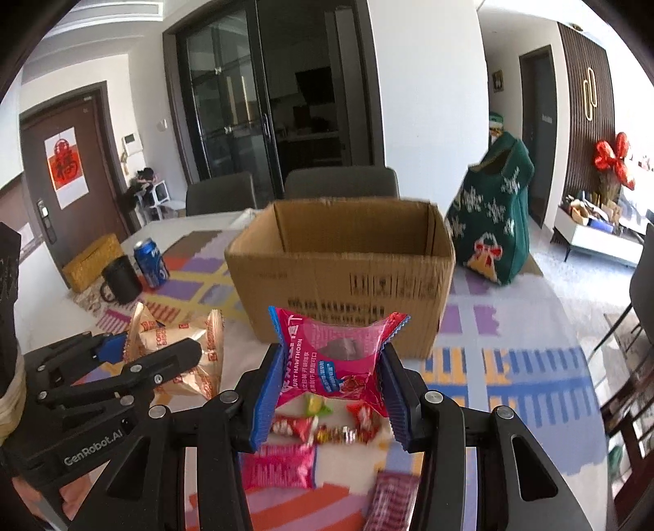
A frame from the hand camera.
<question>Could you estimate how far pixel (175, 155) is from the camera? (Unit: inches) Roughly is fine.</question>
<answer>About 62 in.</answer>
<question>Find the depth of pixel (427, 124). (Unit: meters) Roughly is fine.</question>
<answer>About 1.09 m.</answer>
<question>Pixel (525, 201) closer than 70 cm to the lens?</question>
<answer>Yes.</answer>
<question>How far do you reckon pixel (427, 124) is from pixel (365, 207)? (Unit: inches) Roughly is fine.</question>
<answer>About 46 in.</answer>
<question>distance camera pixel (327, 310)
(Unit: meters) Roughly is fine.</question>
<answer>About 0.26 m.</answer>
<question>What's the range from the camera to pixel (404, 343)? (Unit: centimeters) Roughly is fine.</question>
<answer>About 27 cm.</answer>
